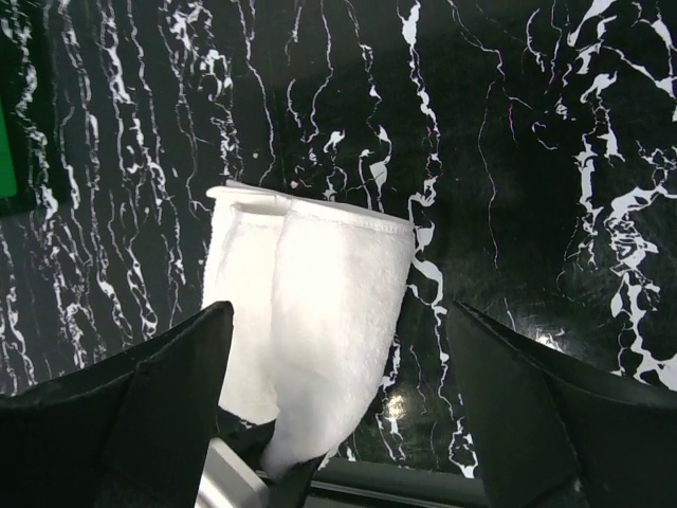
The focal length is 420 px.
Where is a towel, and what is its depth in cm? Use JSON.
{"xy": [334, 261], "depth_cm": 27.8}
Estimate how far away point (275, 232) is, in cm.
34.3
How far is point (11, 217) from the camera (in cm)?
56.1
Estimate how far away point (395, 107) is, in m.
0.320
